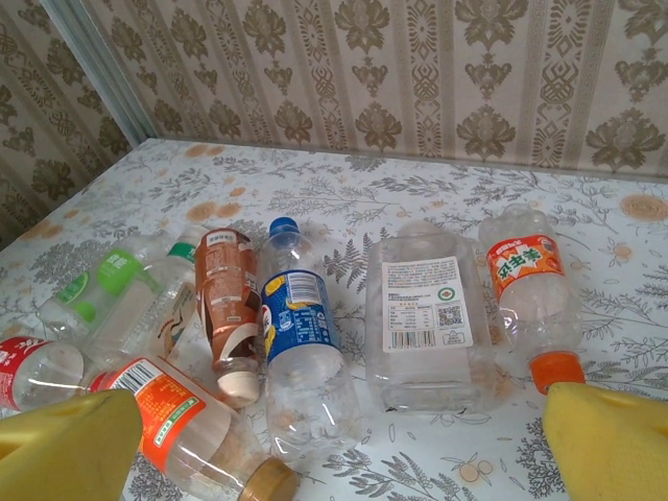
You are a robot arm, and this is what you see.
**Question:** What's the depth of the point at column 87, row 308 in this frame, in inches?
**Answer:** 14.9 inches.

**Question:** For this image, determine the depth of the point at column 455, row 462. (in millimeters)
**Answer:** 267 millimeters.

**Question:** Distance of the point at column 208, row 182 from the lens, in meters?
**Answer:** 0.591 meters.

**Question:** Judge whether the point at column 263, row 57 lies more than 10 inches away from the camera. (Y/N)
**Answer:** Y.

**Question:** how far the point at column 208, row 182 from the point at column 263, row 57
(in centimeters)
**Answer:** 19.0 centimeters.

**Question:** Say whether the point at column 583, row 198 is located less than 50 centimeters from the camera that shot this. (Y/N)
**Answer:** Y.

